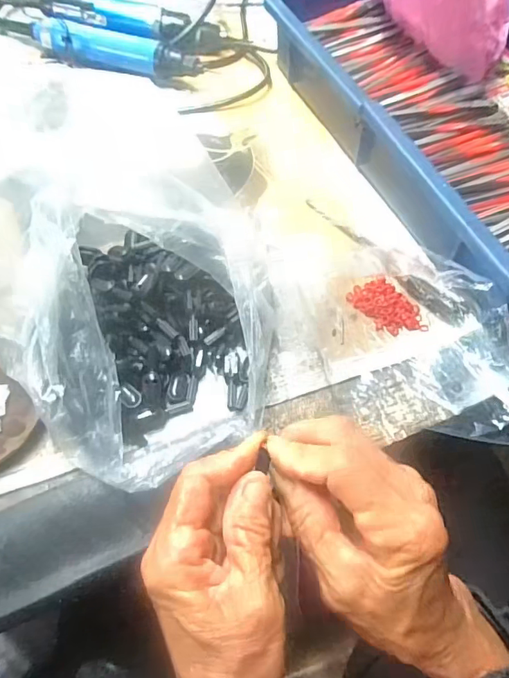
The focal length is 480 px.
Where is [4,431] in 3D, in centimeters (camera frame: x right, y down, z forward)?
(-17.4, 6.4, 33.4)

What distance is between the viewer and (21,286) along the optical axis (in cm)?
32.5

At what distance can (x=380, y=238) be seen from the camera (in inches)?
16.93

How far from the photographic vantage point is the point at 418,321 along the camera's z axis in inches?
15.21

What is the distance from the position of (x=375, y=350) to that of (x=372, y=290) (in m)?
0.055

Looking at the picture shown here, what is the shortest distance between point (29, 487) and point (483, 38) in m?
0.546

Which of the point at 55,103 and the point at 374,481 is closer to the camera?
the point at 374,481

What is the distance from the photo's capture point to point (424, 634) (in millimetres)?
200

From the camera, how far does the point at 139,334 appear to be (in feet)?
1.178

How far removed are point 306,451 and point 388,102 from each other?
1.251 feet

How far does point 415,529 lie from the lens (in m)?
0.184

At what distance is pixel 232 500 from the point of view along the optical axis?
0.700 feet

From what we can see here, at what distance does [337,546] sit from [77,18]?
0.600 metres

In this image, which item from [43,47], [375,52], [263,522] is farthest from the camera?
[43,47]

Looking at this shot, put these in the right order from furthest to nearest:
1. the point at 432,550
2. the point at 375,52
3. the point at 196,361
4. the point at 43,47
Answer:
the point at 43,47 → the point at 375,52 → the point at 196,361 → the point at 432,550

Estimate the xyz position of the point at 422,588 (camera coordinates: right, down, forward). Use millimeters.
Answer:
(67, 100, 192)

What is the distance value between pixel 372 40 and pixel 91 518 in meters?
0.525

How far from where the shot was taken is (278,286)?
407 mm

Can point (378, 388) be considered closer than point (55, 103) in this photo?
Yes

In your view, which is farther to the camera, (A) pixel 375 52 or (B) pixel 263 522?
(A) pixel 375 52

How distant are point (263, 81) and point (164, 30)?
130 millimetres

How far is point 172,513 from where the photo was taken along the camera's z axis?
0.670 ft

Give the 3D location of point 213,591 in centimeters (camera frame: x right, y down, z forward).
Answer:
(-1.7, 10.3, 19.5)
